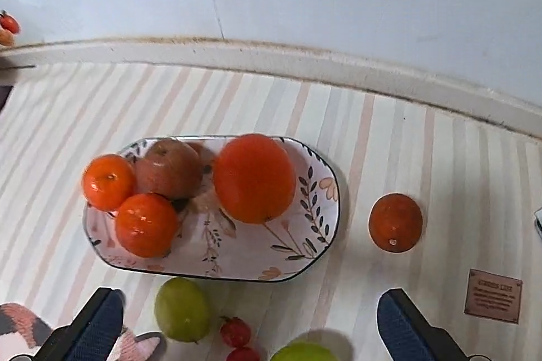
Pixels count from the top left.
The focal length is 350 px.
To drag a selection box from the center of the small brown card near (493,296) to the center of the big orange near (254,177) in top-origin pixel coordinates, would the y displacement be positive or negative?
negative
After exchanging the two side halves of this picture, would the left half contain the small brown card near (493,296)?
yes
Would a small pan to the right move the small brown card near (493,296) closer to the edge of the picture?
no
